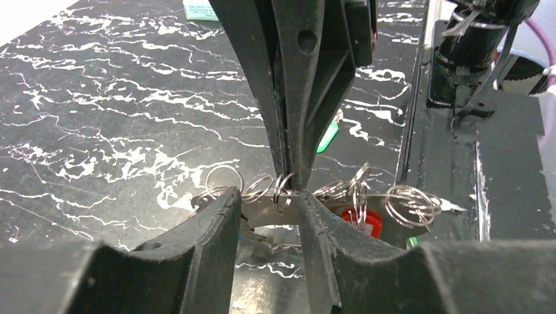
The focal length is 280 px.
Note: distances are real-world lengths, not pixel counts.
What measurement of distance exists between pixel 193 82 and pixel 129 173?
0.522ft

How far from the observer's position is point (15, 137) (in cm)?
35.7

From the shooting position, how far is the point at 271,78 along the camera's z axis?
0.127 meters

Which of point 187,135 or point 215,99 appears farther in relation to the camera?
point 215,99

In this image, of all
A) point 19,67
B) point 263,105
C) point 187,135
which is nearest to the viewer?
point 263,105

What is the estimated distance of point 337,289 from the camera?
0.062 metres

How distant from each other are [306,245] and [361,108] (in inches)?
10.20

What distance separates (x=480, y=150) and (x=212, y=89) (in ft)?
1.052

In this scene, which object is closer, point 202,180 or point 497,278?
point 497,278

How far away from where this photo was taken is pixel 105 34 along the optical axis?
1.677ft

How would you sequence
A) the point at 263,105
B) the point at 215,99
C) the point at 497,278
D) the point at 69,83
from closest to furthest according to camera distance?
the point at 497,278 → the point at 263,105 → the point at 215,99 → the point at 69,83

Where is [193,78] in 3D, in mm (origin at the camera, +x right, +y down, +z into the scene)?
(-113, -117, 404)

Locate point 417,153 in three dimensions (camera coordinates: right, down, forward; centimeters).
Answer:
(15.1, -0.7, 29.4)

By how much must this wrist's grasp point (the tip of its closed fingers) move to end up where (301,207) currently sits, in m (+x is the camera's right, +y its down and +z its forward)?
(0.016, 0.004, -0.020)

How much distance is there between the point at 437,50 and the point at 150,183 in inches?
15.54

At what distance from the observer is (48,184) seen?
0.304m

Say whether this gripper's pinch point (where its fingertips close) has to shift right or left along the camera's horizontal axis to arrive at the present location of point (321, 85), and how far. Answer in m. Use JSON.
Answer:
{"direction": "right", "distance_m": 0.027}

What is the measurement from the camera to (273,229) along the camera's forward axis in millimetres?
251

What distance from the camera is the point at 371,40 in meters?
0.150

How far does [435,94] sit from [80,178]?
41.7cm

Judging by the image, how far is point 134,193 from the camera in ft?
0.943

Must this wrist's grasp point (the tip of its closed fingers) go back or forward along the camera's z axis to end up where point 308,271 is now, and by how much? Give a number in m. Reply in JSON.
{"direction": "back", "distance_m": 0.039}

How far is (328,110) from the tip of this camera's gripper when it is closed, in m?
0.059

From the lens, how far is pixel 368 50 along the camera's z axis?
0.153 metres

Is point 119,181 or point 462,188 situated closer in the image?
point 462,188

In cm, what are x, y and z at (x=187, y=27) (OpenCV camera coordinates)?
(-15.2, -23.6, 50.0)

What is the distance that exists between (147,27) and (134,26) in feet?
0.084
